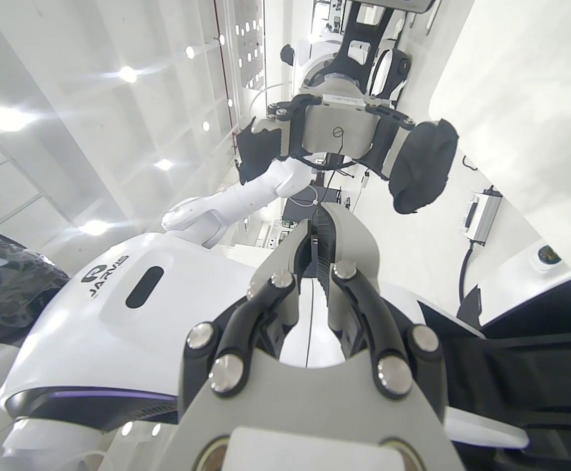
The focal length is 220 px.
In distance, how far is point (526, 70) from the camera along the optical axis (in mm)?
260

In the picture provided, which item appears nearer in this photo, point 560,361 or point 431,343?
point 431,343

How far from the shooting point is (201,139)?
609.4 centimetres

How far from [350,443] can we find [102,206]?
5.736 metres

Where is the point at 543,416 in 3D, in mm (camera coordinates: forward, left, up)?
(416, -525, -367)

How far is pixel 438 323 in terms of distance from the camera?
1.718ft

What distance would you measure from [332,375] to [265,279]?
0.140 ft

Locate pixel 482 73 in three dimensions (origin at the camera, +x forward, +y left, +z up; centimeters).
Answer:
(34.3, -36.5, 30.2)

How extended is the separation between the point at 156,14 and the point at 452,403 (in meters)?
6.686

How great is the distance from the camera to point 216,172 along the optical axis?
693.3 centimetres

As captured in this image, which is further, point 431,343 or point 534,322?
point 534,322

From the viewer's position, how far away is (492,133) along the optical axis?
0.313 m

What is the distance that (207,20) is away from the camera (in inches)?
209.11

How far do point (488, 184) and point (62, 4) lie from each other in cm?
562.7

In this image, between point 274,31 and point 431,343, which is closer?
point 431,343

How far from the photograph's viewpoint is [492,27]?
32.4 cm

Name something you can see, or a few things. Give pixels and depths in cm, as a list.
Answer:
- silver box-shaped power adapter (484,209): 97.9 cm

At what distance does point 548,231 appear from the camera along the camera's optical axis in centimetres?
22.5
